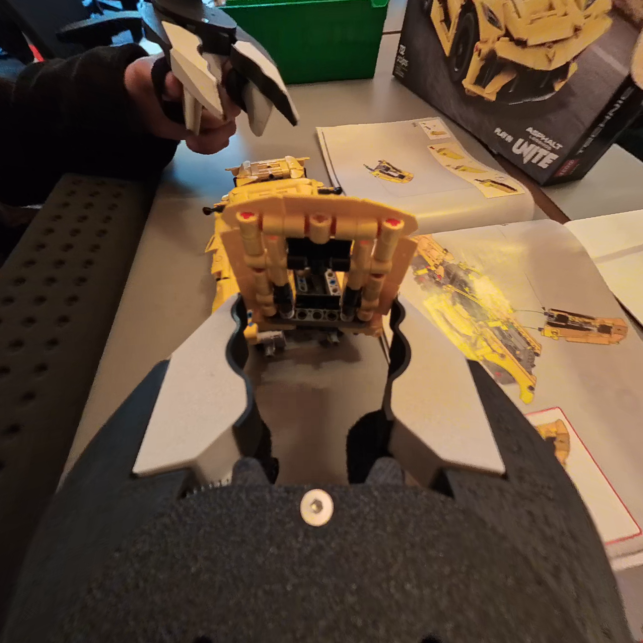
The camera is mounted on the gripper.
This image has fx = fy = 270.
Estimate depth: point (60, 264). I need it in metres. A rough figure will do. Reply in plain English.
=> Depth: 0.25 metres.
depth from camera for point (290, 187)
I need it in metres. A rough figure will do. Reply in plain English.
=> The depth is 0.23 metres.
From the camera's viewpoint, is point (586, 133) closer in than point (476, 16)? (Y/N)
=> Y
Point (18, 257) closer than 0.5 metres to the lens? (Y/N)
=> Y
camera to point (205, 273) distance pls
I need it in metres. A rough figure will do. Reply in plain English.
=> Roughly 0.27 metres.
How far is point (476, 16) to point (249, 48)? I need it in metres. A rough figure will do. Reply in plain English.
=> The distance is about 0.30 metres.
